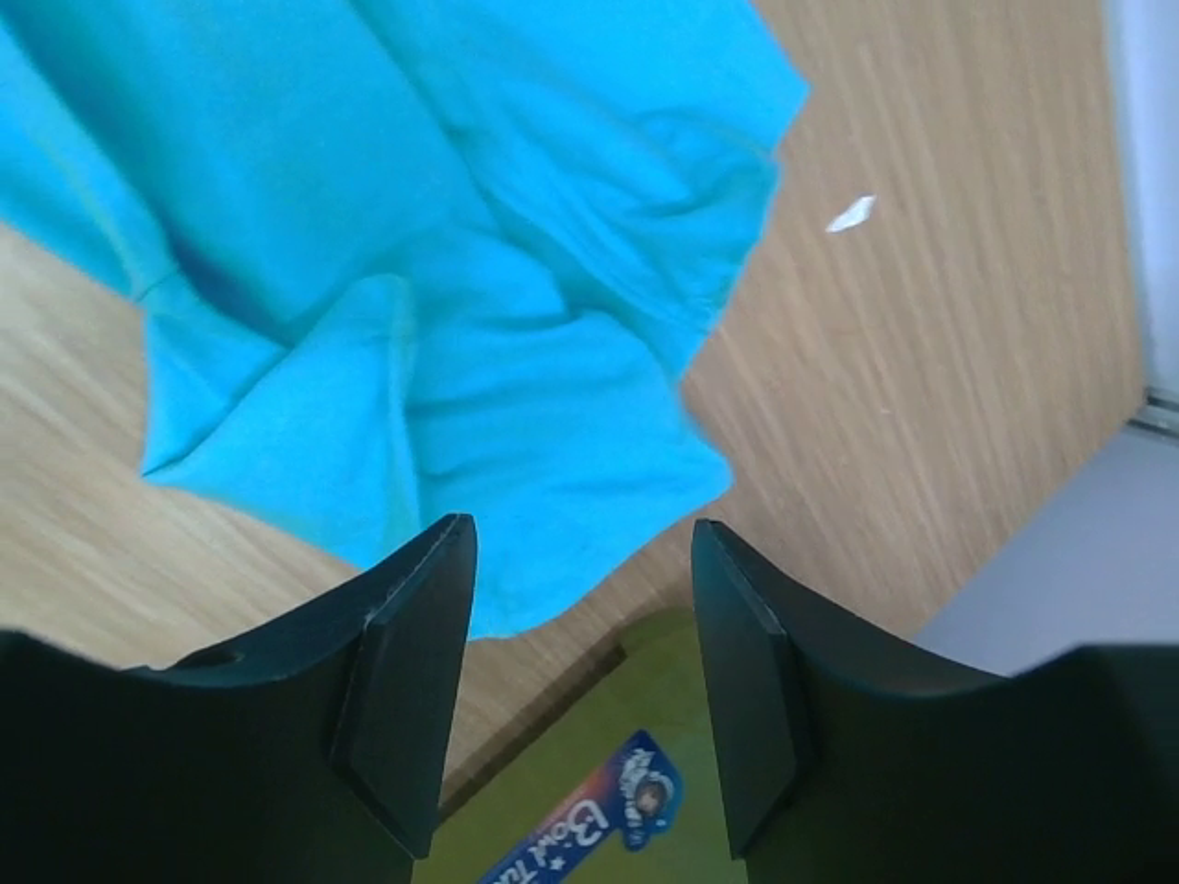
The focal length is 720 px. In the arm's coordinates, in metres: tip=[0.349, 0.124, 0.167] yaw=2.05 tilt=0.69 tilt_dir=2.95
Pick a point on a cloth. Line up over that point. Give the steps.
Cloth: at (428, 244)
Spot straight below the gripper: (419, 379)
Offset right in the image ≈ 0.007 m
Offset up in the image ≈ 0.046 m
Image right, in the arm's axes = (cos(yaw), sin(yaw)) = (cos(2.05), sin(2.05)) = (-0.461, 0.887)
Image up, in the arm's axes = (-sin(yaw), cos(yaw)) = (-0.887, -0.461)
Move = offset right × image right + offset up × image up = 0.007 × (-0.461, 0.887) + 0.046 × (-0.887, -0.461) = (-0.044, -0.015) m
Target = tip + move = (0.349, 0.124) + (-0.044, -0.015) = (0.305, 0.109) m
Distance to move = √((-0.044)² + (-0.015)²) = 0.046 m
Lined up already (within 0.02 m)? 0.046 ≥ 0.02, so no
